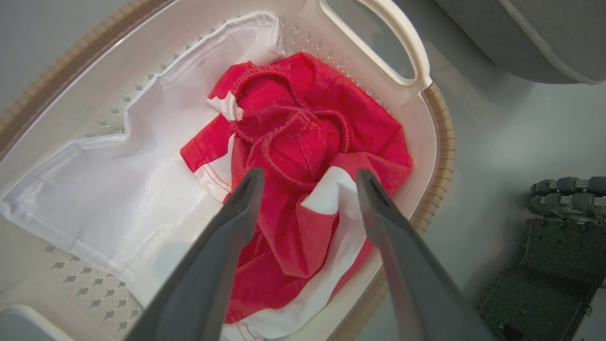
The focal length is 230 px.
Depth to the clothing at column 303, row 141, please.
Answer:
roughly 18.8 cm
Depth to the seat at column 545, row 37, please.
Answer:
roughly 24.2 cm
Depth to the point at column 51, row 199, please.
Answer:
roughly 14.8 cm
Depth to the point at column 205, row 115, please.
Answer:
roughly 23.3 cm
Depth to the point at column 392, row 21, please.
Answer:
roughly 15.5 cm
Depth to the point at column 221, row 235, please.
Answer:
roughly 7.1 cm
